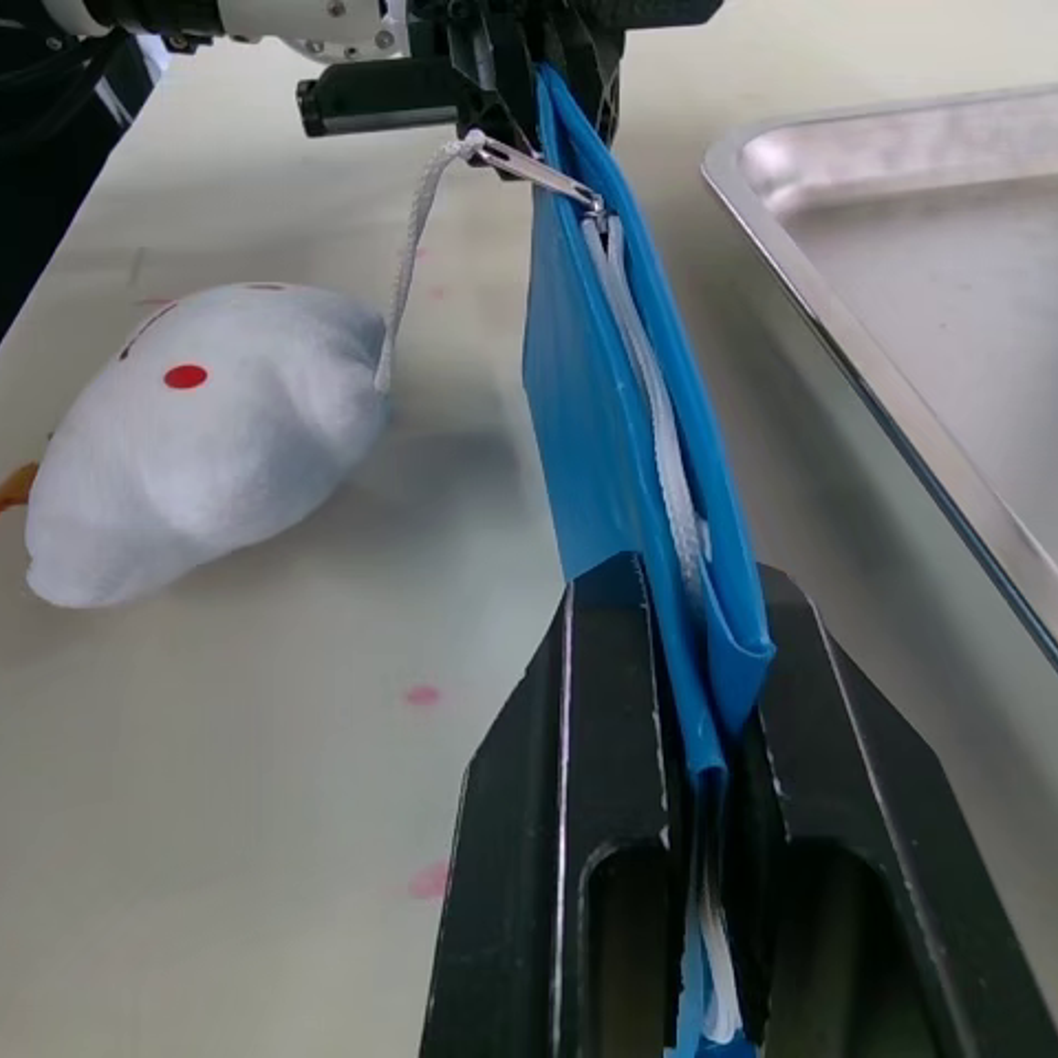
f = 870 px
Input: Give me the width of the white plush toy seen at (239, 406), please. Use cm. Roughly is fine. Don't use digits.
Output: five centimetres
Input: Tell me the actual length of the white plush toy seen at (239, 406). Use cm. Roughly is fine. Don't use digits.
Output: nine centimetres
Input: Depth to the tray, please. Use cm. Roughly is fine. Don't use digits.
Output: twenty-eight centimetres
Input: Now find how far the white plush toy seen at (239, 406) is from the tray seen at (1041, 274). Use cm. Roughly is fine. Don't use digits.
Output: twenty-five centimetres
